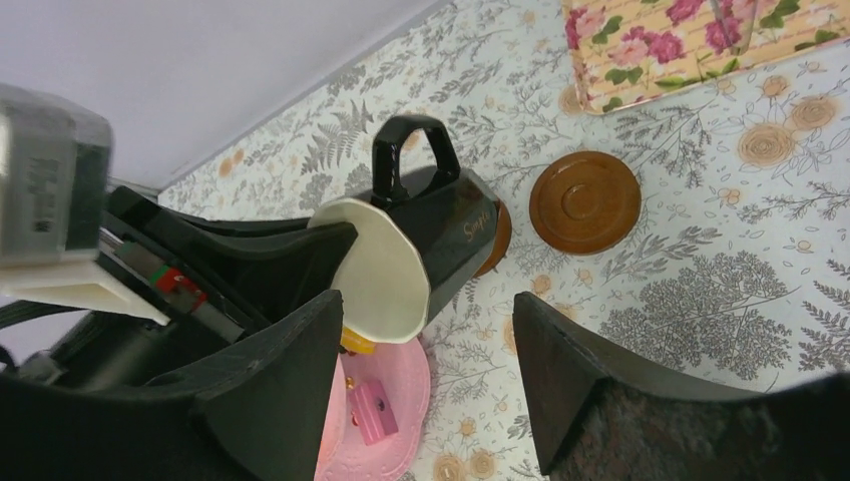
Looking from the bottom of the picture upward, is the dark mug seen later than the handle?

no

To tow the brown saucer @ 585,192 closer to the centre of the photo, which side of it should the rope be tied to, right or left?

left

